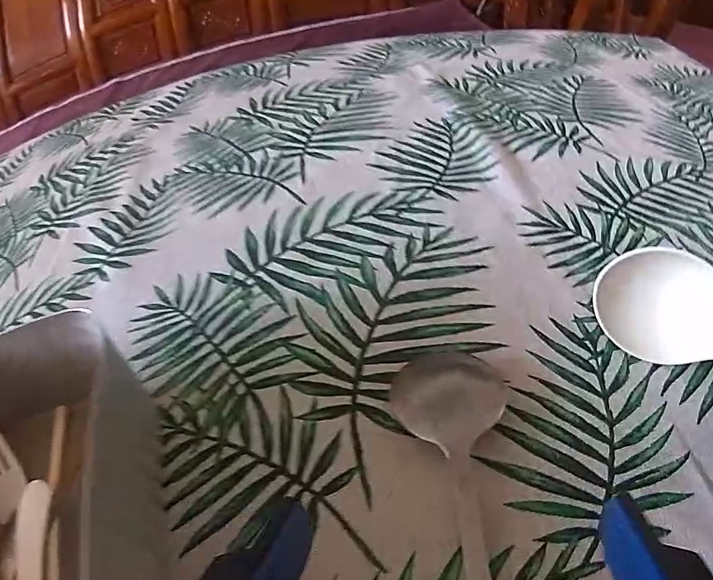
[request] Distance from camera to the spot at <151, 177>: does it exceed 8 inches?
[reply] Yes.
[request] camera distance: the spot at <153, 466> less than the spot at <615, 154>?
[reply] Yes.
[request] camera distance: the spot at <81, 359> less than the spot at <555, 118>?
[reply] Yes.
